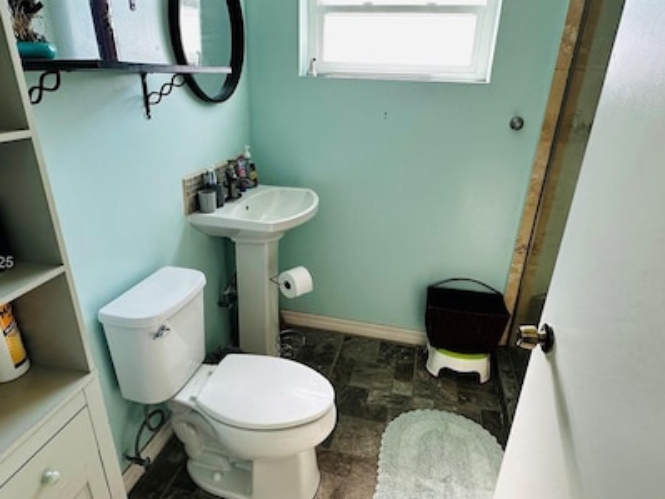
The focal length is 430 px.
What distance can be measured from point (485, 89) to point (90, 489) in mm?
2009

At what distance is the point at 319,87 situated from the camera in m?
2.09

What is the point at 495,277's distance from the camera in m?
2.24

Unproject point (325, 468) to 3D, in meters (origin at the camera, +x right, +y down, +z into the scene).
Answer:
(-0.03, 0.86, 1.67)

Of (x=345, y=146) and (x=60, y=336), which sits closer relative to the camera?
(x=60, y=336)

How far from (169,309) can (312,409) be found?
546mm

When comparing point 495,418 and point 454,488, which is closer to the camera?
point 454,488

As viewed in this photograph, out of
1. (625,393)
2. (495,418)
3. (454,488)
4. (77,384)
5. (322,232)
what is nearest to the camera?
(625,393)

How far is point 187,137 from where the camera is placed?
171 centimetres

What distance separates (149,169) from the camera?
1490 mm

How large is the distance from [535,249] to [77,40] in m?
2.01

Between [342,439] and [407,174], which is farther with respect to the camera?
[407,174]

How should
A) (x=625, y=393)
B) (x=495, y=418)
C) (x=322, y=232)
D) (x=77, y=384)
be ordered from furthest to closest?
(x=322, y=232)
(x=495, y=418)
(x=77, y=384)
(x=625, y=393)

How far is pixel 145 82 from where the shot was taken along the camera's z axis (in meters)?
1.41

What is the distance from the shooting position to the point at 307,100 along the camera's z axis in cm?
212

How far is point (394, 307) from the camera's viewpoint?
241 cm

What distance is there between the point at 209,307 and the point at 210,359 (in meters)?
0.24

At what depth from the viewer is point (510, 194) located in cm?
207

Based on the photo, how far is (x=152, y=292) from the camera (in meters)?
1.39

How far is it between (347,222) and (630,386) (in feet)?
5.78

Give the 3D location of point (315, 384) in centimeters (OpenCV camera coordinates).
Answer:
(-6, 47, 147)

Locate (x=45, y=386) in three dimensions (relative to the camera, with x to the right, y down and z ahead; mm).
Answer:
(-614, 295, 918)

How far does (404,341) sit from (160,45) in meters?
1.85
